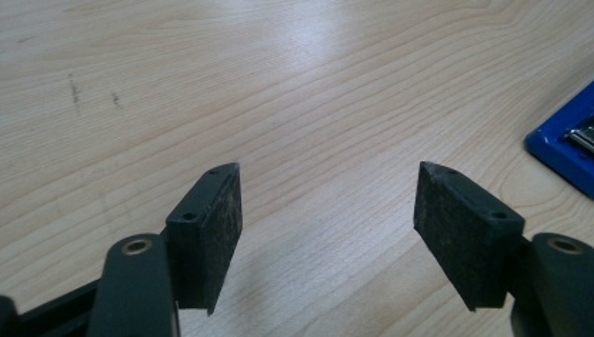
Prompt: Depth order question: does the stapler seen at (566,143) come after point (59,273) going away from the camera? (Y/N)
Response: Y

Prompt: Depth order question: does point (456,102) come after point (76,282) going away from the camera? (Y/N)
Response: Y

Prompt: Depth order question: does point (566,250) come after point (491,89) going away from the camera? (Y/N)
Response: N

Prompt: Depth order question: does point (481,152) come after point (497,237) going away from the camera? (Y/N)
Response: Y

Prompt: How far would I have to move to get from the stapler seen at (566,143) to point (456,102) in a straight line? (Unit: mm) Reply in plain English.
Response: Roughly 59 mm.

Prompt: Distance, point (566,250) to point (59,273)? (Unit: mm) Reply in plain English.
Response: Best guess: 170 mm.

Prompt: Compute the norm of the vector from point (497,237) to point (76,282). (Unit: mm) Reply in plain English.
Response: roughly 151 mm

